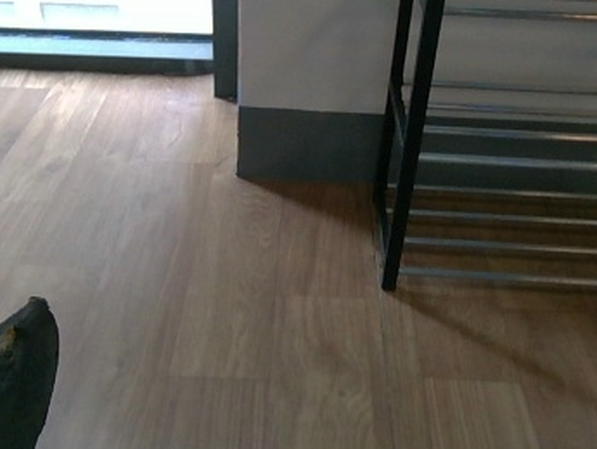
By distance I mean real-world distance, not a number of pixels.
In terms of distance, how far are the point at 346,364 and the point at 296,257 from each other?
17.8cm

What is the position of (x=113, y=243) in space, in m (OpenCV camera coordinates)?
(-0.236, 0.024, 0.873)

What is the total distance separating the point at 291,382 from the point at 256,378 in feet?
0.115

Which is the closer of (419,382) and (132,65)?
(419,382)

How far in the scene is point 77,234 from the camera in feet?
2.901

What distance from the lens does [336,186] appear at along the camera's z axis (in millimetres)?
1006

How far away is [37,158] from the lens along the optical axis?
1042 millimetres

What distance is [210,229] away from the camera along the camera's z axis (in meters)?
0.906

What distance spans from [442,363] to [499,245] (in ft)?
0.653

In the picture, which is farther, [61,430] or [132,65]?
[132,65]

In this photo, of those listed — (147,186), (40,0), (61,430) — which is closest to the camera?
(61,430)

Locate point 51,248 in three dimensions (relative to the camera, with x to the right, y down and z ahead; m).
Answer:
(-0.311, 0.030, 0.859)

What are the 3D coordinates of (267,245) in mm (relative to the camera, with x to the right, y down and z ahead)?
(-40, 25, 883)

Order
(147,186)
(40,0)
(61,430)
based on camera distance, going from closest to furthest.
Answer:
(61,430) → (147,186) → (40,0)

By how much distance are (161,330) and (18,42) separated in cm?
86.0

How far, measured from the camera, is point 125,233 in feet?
2.926

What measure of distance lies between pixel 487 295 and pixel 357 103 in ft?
0.960

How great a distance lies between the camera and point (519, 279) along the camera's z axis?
83.0cm

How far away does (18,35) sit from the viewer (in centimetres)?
136.5

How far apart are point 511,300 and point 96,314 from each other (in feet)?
1.558

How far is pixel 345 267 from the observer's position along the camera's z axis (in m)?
0.853

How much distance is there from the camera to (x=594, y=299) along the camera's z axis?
2.708ft

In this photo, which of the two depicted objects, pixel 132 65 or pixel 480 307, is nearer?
pixel 480 307
